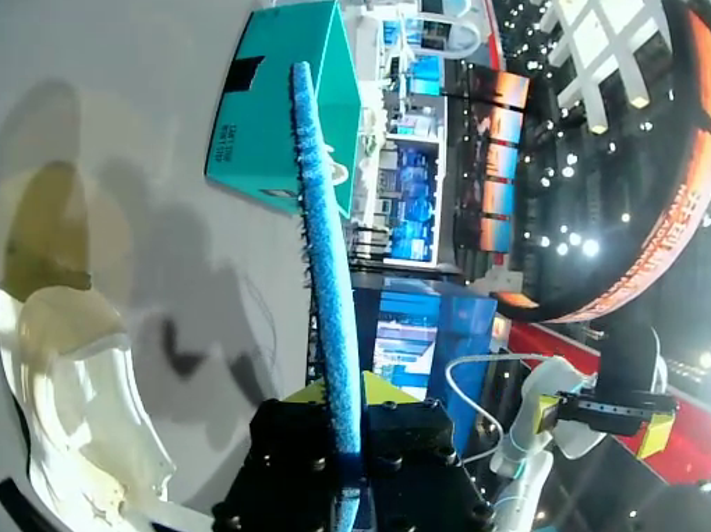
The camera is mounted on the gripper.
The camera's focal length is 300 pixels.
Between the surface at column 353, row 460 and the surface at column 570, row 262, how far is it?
roughly 21.0 feet
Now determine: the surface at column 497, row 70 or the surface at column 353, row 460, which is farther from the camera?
Farther: the surface at column 497, row 70
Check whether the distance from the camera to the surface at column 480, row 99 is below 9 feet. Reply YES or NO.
NO.
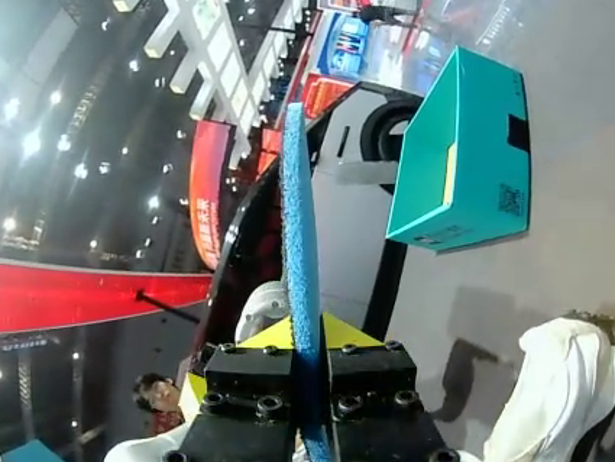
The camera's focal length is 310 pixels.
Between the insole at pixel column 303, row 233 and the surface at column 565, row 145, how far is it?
roughly 1.4 feet
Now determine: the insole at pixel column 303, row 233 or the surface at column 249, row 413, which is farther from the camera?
Farther: the insole at pixel column 303, row 233
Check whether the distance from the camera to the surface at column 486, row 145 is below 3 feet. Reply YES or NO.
YES.
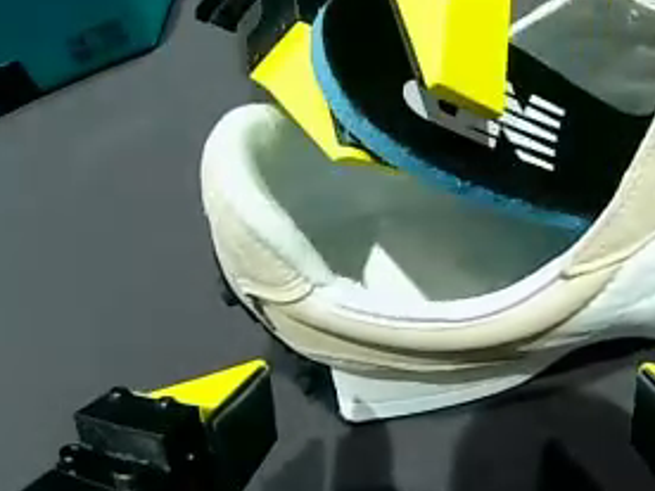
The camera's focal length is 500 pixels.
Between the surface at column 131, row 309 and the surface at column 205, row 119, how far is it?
roughly 0.4 feet
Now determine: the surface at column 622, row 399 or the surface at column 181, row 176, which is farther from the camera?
Farther: the surface at column 181, row 176
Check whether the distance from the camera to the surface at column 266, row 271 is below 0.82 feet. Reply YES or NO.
YES.
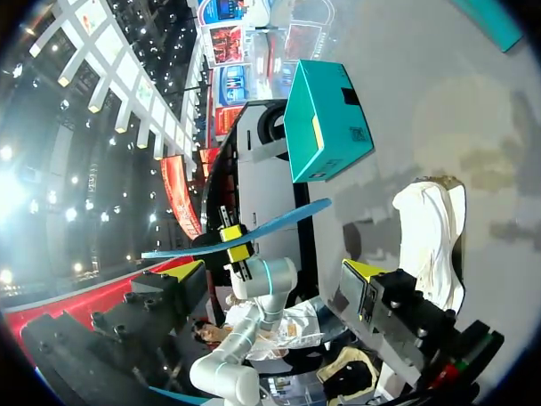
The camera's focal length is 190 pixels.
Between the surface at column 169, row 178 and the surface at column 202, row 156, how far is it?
roughly 4.8 feet
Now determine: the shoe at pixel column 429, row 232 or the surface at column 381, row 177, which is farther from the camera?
Farther: the surface at column 381, row 177
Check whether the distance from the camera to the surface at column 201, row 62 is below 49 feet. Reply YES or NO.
YES.
